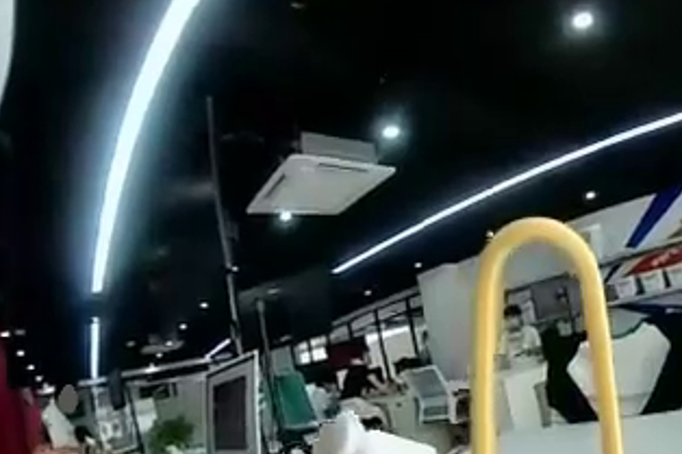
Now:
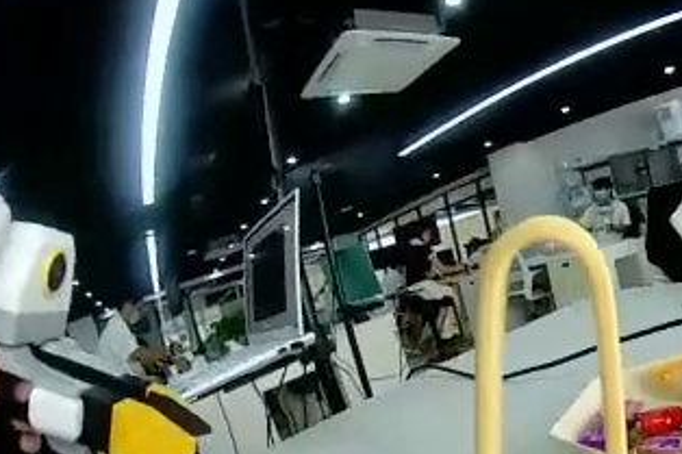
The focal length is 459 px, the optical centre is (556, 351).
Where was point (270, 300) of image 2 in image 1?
[230, 437]
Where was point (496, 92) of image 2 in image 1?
[427, 217]
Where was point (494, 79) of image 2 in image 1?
[425, 204]
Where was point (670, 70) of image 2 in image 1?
[591, 195]
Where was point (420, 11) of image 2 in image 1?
[360, 139]
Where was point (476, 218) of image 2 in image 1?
[404, 336]
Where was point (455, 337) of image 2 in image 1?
out of view
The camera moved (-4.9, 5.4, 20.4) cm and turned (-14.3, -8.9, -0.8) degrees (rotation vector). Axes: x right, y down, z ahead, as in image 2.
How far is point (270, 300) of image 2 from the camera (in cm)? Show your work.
In image 1: (230, 437)
Lens distortion: too large to triangulate
Depth by eye ≈ 72.4 cm
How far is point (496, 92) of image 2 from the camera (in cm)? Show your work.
In image 1: (427, 217)
Lens distortion: too large to triangulate
Depth by eye ≈ 401.3 cm
